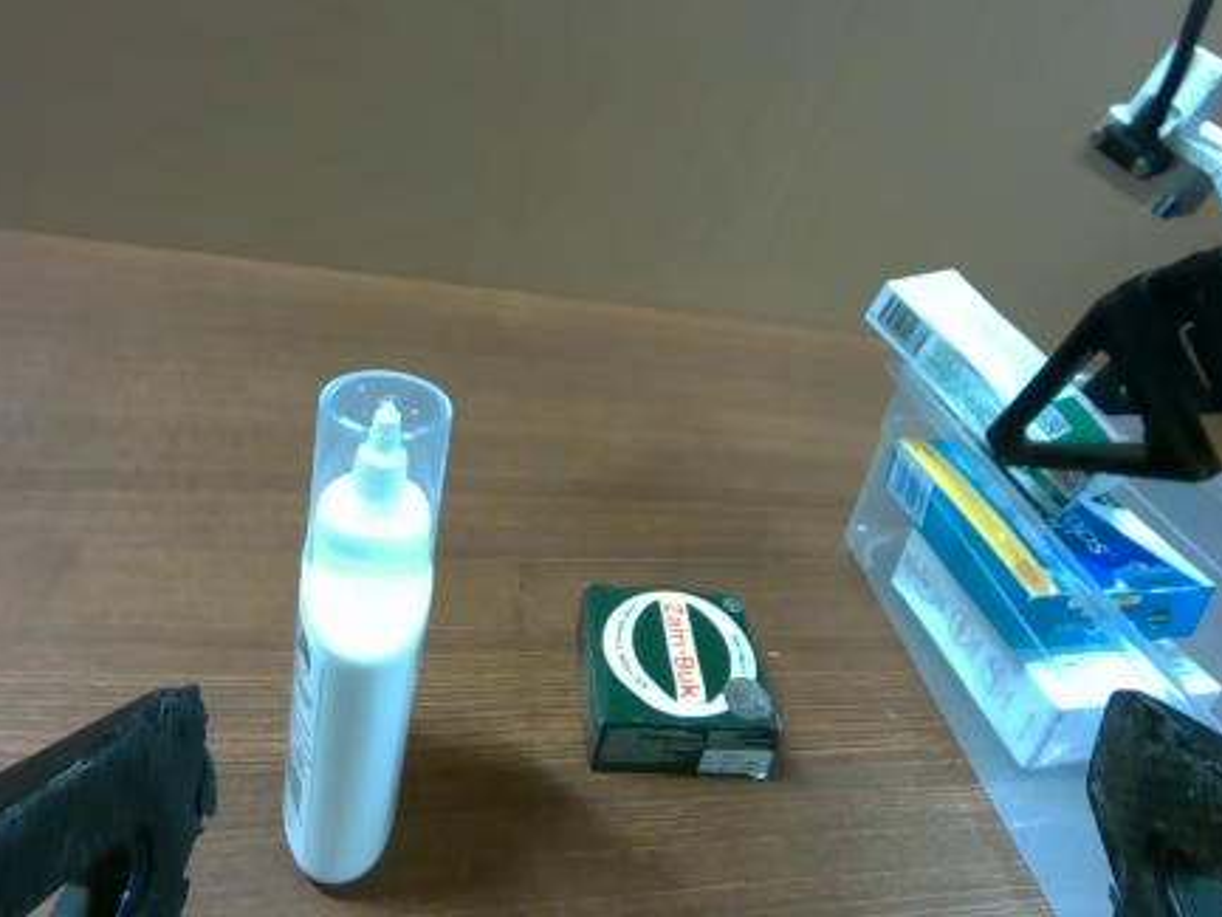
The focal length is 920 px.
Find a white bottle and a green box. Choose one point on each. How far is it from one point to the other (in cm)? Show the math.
White bottle: at (368, 545), depth ~ 20.3 cm
Green box: at (684, 718), depth ~ 29.9 cm
Difference in the image plane ~ 10.1 cm
Depth difference = 29.9 - 20.3 = 9.6 cm
Straight-line distance = sqrt(difference in the image plane**2 + depth difference**2) = sqrt(10.1**2 + 9.6**2) = 13.9 cm
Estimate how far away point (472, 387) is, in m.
0.496
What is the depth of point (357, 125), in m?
0.535
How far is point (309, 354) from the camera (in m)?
0.486
